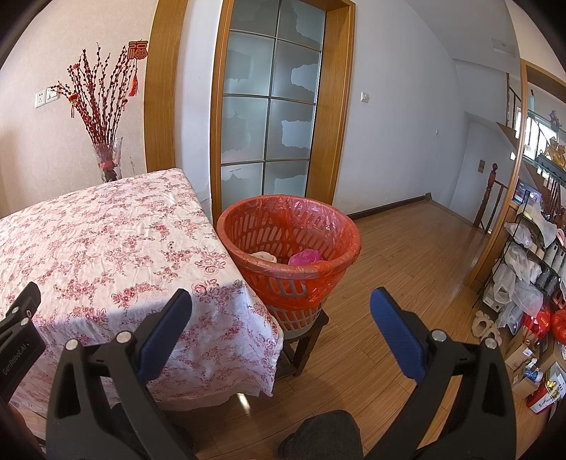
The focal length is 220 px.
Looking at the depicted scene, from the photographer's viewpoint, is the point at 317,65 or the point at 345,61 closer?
the point at 345,61

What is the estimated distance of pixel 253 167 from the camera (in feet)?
5.416

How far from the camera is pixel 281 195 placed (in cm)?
54.2

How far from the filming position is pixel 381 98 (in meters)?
1.607

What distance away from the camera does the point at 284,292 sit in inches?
13.55

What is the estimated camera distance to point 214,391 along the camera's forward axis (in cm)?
38.6

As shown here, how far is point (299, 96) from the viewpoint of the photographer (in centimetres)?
153.1

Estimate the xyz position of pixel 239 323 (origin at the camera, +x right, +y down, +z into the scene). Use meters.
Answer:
(-0.062, 0.137, 0.300)

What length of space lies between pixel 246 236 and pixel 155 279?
0.940 ft

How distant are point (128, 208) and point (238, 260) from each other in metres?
0.313

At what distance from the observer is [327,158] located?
1.717 meters

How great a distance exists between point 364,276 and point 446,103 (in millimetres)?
3356

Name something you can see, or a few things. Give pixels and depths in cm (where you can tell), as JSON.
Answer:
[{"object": "dark wooden stool", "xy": [304, 340]}, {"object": "wooden plank floor", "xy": [407, 255], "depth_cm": 171.7}]

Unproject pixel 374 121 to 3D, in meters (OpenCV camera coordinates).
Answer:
(0.856, -1.019, 1.698)

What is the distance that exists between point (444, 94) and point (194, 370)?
414.3 cm

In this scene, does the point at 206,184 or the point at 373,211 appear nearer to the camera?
the point at 206,184

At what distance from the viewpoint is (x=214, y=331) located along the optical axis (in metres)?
0.285
